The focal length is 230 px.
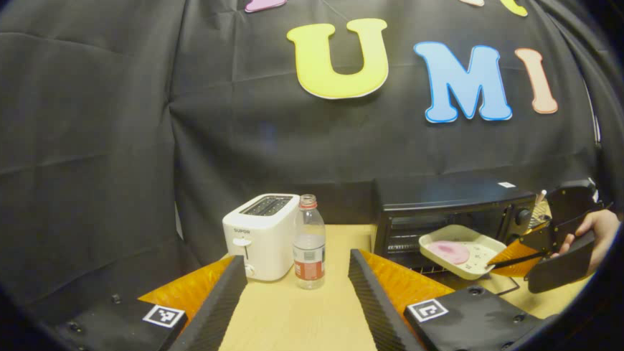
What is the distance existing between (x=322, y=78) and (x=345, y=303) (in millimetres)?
716

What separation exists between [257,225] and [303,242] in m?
0.098

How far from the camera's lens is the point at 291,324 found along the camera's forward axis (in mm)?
346

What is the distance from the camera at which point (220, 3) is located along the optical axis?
27.59 inches

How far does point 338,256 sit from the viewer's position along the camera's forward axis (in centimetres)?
58.8

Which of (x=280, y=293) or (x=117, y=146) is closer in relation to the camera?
(x=280, y=293)

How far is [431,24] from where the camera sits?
590mm

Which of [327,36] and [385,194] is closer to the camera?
[385,194]

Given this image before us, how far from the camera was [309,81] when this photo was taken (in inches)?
27.35

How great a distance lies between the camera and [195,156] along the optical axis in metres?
0.777

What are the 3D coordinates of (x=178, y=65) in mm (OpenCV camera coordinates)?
(-546, -505, 723)

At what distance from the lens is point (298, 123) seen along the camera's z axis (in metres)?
0.726

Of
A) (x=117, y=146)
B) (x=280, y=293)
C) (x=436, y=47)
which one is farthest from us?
(x=436, y=47)

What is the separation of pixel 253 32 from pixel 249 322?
1026mm

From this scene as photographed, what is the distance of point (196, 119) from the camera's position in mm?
748

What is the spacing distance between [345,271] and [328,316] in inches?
6.39

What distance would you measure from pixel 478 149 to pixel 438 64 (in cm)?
36.1

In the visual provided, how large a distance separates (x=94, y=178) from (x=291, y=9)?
3.219 ft

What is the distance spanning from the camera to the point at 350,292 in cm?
43.4

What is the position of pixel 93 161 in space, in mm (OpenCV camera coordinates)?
(-631, -26, 440)

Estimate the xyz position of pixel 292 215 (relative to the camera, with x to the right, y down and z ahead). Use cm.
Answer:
(-4.3, 10.8, 53.0)

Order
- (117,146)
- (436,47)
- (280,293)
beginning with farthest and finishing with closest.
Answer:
(436,47) → (117,146) → (280,293)

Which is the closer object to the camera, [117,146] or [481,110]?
[117,146]
